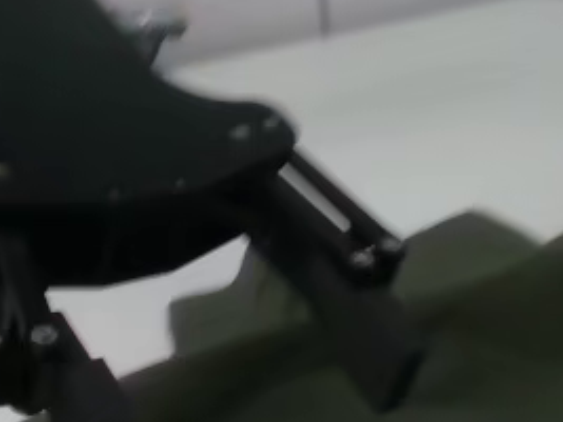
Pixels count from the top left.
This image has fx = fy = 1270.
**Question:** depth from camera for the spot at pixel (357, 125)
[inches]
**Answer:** 26.5 inches.

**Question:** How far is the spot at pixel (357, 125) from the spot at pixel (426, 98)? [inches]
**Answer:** 1.9 inches.

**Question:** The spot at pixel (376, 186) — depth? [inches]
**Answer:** 23.8 inches.

